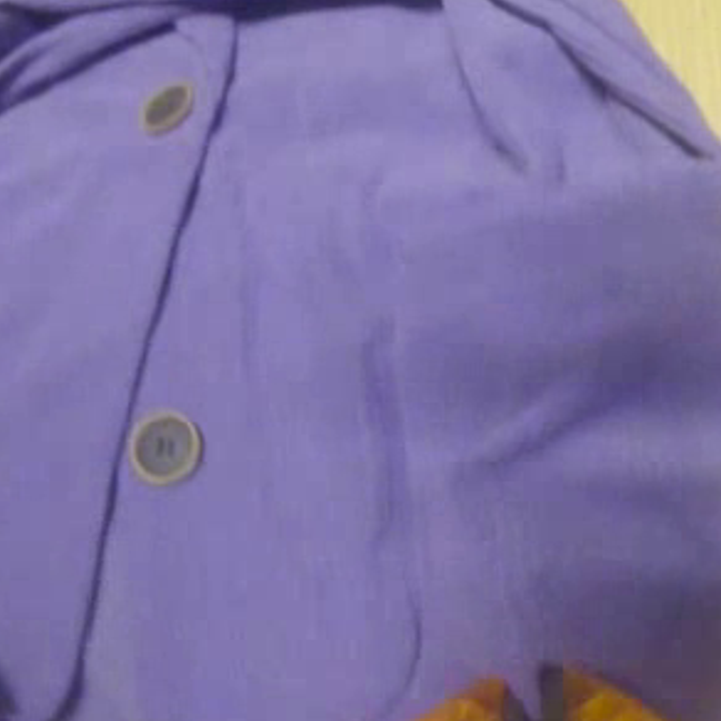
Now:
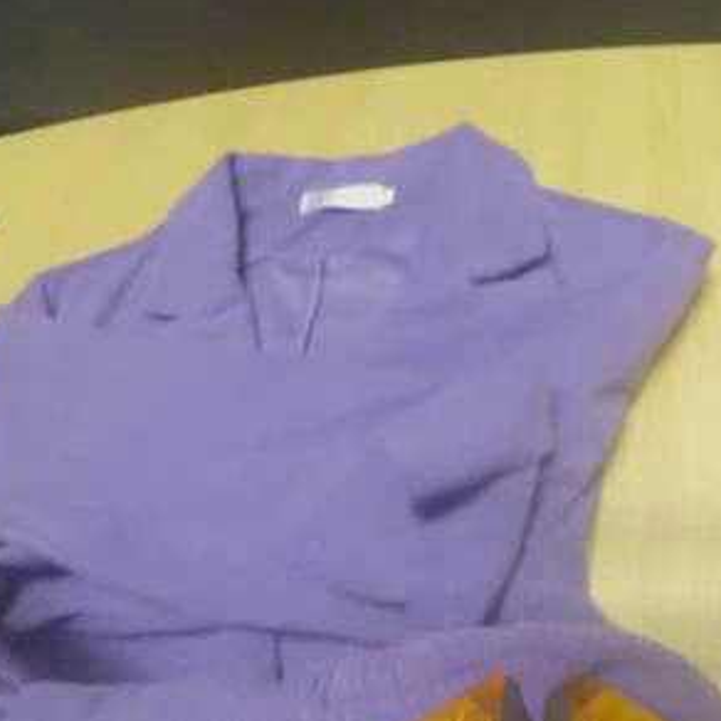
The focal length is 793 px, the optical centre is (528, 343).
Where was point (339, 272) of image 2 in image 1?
out of view
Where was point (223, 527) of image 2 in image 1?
out of view
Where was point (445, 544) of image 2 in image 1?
out of view
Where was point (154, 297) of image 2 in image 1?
out of view
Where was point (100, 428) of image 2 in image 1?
out of view
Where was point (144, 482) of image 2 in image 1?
out of view
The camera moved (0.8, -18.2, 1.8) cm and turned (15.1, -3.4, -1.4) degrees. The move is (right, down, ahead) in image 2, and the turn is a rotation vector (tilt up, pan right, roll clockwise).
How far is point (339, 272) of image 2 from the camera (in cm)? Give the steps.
In image 1: out of view, so can't triangulate
Depth by eye: about 40.2 cm
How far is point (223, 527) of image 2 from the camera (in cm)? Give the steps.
In image 1: out of view, so can't triangulate
Depth by eye: about 27.1 cm
